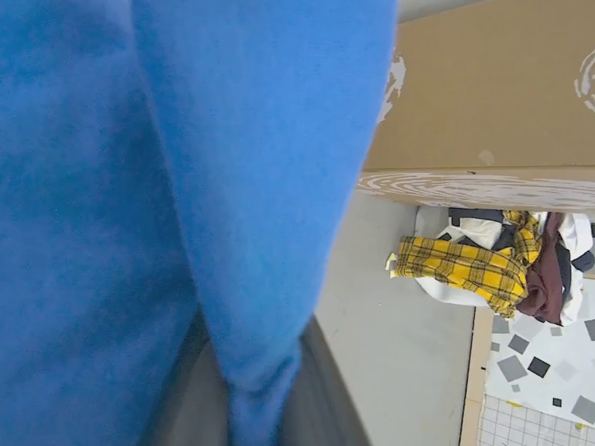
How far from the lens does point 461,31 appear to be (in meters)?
0.52

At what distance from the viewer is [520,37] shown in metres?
0.47

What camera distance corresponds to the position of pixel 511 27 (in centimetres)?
48.0

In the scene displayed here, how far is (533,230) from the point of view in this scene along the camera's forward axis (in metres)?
0.98

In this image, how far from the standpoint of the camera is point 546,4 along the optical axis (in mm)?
459

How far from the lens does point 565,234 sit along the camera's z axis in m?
0.97
